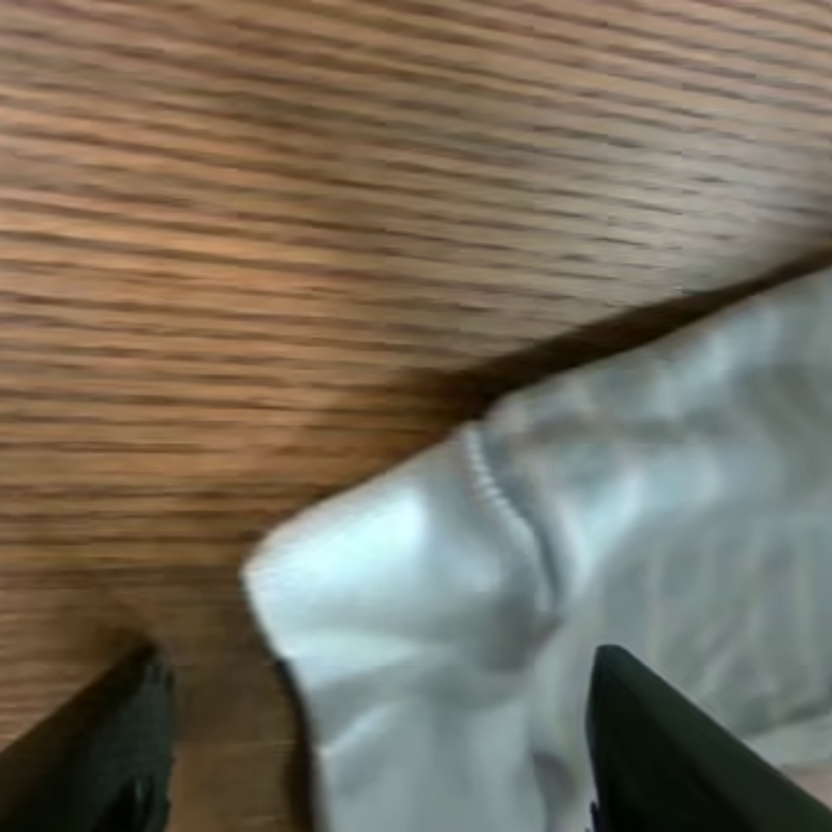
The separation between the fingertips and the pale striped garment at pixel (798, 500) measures 7.1 centimetres.
